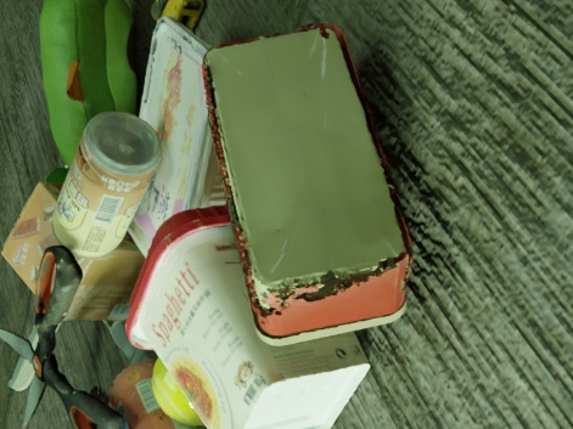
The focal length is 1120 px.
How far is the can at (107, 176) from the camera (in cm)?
83.2
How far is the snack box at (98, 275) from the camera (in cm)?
94.9
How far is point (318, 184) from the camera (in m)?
0.566
